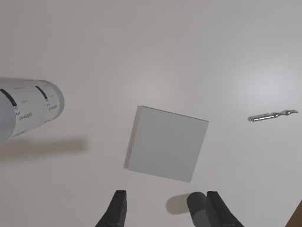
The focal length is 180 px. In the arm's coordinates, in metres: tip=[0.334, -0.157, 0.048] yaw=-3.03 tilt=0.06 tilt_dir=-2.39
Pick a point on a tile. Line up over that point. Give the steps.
Tile: pixel (167, 144)
Spot straight below the gripper: (156, 141)
Gap right in the picture ≈ 0.016 m
Gap up in the picture ≈ -0.005 m
Picture right, in the arm's axes = (cos(yaw), sin(yaw)) = (cos(-3.03), sin(-3.03)) = (-0.994, -0.111)
Picture up, in the arm's axes = (-sin(yaw), cos(yaw)) = (0.111, -0.994)
Move = gap right × picture right + gap up × picture up = 0.016 × (-0.994, -0.111) + (-0.005) × (0.111, -0.994) = (-0.016, 0.003) m
Goal = tip + move = (0.334, -0.157) + (-0.016, 0.003) = (0.318, -0.154) m
Length of the move = √((-0.016)² + 0.003²) = 0.016 m
Lined up before moving (within 0.02 m)? 0.016 < 0.02, so yes
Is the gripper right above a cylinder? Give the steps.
Cylinder: pixel (198, 209)
Spot straight below the gripper: (156, 141)
Gap right in the picture ≈ 0.058 m
Gap up in the picture ≈ -0.090 m
Picture right, in the arm's axes = (cos(yaw), sin(yaw)) = (cos(-3.03), sin(-3.03)) = (-0.994, -0.111)
Picture up, in the arm's axes = (-sin(yaw), cos(yaw)) = (0.111, -0.994)
Move = gap right × picture right + gap up × picture up = 0.058 × (-0.994, -0.111) + (-0.090) × (0.111, -0.994) = (-0.068, 0.083) m
Goal = tip + move = (0.334, -0.157) + (-0.068, 0.083) = (0.266, -0.074) m
Length of the move = √((-0.068)² + 0.083²) = 0.107 m
Lined up (within 0.02 m)? 0.107 ≥ 0.02, so no
